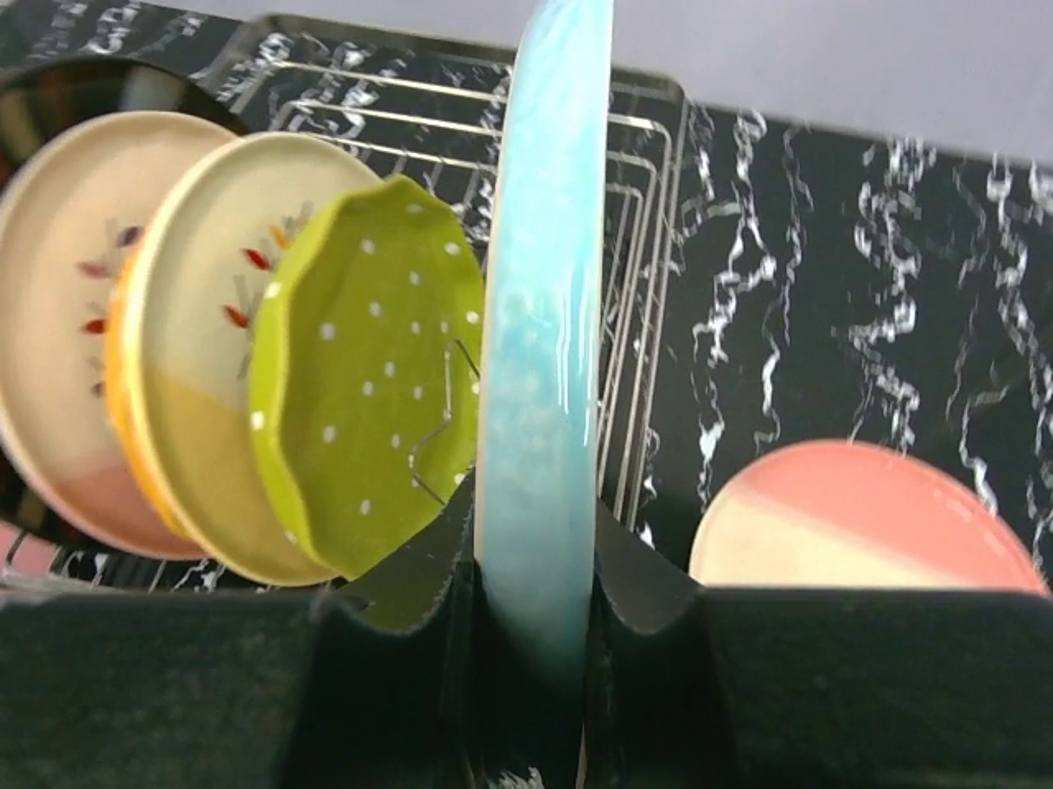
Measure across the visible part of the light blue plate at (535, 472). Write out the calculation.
Physical size ≈ 1.5 cm
Edges: (484, 338), (598, 342)
Apparent size = √((598 − 484)² + (342 − 338)²) = 114 px
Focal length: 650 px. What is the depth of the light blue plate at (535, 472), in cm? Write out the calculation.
Depth = focal length × physical size / apparent size = 650 × 1.5 / 114 = 8.6 cm
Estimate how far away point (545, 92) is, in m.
0.09
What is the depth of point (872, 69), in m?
0.53
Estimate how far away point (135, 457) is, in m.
0.24
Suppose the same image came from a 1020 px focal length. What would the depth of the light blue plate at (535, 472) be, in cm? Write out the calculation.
Depth = focal length × physical size / apparent size = 1020 × 1.5 / 114 = 13.4 cm
